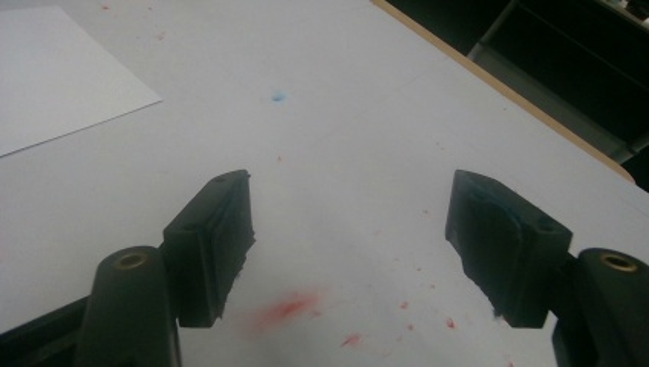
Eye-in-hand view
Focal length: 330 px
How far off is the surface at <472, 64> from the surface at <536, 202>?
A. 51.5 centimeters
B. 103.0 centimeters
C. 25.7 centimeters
C
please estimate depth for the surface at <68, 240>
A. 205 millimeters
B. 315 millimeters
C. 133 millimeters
C
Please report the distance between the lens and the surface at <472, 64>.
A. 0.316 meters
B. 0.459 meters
B
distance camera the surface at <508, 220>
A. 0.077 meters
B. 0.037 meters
A
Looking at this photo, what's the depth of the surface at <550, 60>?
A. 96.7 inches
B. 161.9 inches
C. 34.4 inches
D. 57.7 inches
D
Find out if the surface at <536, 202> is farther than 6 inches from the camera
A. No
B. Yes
B
